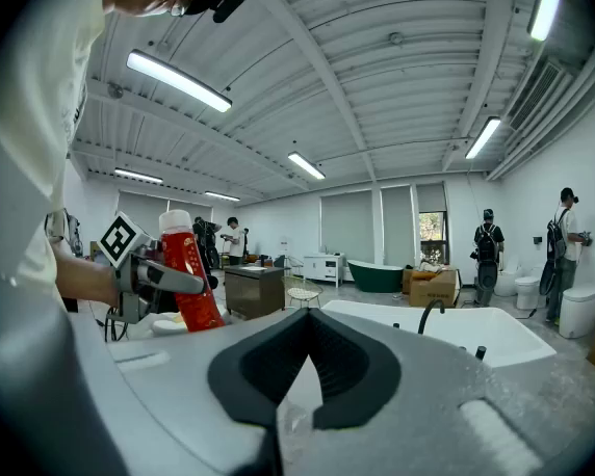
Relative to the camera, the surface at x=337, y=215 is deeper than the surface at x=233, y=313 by 2.00 meters.
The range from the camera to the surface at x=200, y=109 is 1.61 meters.
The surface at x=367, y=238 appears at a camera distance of 3.82 meters.
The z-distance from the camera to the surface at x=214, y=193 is 4.35 meters.
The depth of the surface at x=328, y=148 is 2.65 meters.
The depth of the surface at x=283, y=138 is 2.42 meters.
